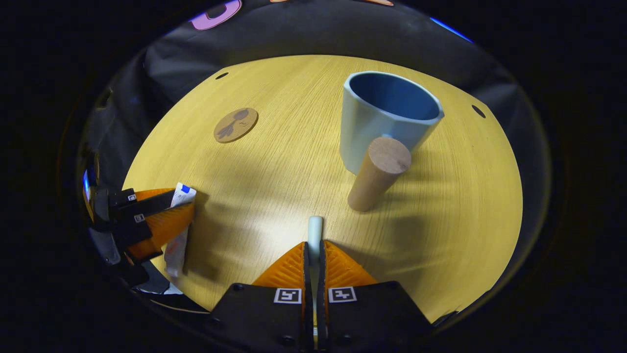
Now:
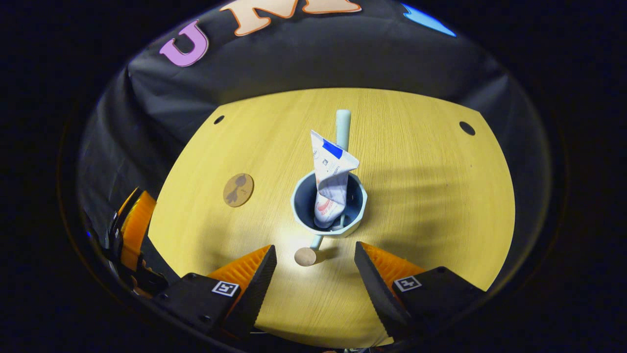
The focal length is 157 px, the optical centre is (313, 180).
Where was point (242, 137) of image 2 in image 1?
[248, 84]
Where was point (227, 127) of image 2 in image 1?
[228, 80]
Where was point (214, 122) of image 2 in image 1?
[216, 78]
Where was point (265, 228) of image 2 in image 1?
[266, 168]
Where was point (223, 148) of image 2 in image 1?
[222, 95]
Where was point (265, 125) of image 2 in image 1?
[276, 75]
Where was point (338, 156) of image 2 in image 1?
moved
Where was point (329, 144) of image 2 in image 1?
moved
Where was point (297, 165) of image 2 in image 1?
[315, 104]
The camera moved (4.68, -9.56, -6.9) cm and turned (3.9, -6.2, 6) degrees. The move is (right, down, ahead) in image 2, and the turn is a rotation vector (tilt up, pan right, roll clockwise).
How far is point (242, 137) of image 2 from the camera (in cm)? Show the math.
In image 1: (248, 84)
Lens distortion: too large to triangulate
Depth: about 40.9 cm
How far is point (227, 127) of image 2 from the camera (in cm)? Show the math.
In image 1: (228, 80)
Lens distortion: too large to triangulate
Depth: about 47.0 cm
